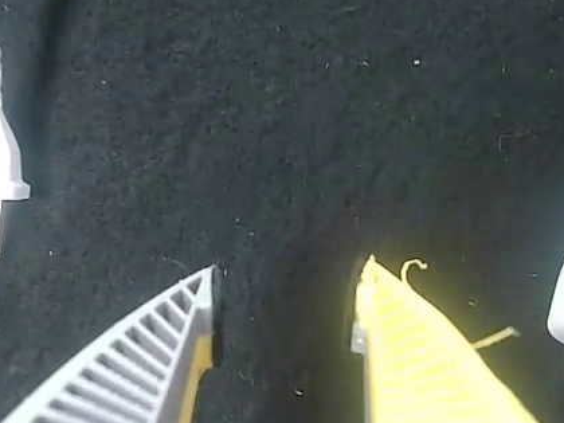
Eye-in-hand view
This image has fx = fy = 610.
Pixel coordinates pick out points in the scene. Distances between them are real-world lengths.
The distance from the spot at (69, 249) to the spot at (263, 3) is 8.8 centimetres.
Looking through the camera, the spot at (47, 46) is about 17.0 centimetres away.
By my estimate, the spot at (234, 220) is 16.3 centimetres from the camera.
The spot at (12, 43) lies at roughly 17.0 centimetres from the camera.
